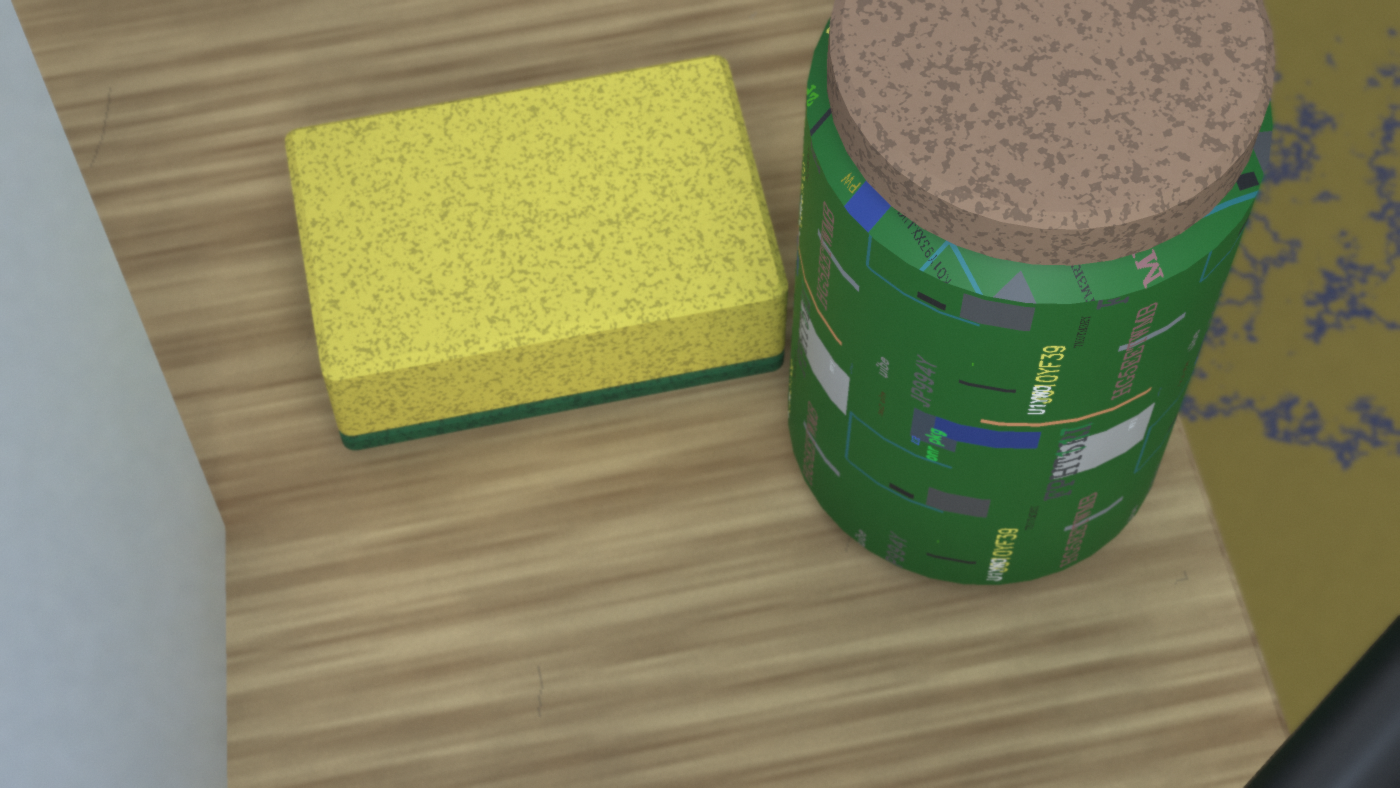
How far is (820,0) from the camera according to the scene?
0.586 metres

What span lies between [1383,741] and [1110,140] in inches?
4.16

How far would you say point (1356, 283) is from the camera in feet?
4.649

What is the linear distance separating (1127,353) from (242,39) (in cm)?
25.3

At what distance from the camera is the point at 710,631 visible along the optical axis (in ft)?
1.667

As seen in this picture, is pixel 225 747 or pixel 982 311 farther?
pixel 225 747

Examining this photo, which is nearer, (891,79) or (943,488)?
(891,79)

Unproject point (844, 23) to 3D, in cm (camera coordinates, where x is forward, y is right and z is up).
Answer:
(40.8, 2.4, 6.2)

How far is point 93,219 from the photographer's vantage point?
16.04 inches

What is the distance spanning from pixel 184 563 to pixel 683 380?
0.121 metres

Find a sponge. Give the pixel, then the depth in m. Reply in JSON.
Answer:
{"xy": [536, 251], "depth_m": 0.512}

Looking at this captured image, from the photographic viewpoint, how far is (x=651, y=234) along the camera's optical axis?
1.686 ft

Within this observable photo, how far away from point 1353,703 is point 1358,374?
40.77 inches

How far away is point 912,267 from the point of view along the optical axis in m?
0.409

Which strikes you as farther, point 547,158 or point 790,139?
point 790,139

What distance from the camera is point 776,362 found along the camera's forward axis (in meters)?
0.533

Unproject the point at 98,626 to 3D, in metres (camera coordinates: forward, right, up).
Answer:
(0.382, -0.095, -0.037)

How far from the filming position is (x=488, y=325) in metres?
0.503
